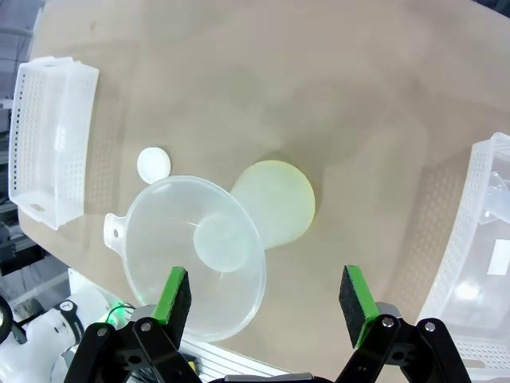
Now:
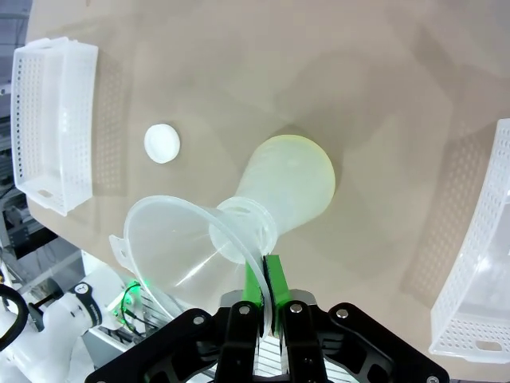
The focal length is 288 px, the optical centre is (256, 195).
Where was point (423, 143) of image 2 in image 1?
[399, 168]
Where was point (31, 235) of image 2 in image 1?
[18, 253]
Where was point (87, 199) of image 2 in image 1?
[78, 217]
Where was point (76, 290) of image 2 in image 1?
[61, 306]
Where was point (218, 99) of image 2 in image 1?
[208, 126]
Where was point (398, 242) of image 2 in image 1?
[377, 264]
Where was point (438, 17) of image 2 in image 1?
[415, 49]
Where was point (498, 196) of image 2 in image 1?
[473, 216]
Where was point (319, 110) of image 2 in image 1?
[302, 138]
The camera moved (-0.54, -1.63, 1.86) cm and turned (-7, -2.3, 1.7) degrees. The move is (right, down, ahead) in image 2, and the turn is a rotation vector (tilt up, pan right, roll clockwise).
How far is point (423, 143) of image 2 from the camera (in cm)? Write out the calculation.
Match in image 1: (399, 168)
Lens distortion: too large to triangulate
Depth ≈ 27.7 cm
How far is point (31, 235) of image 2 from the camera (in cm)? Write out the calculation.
Match in image 1: (18, 253)
Lens distortion: too large to triangulate
Depth ≈ 177.8 cm
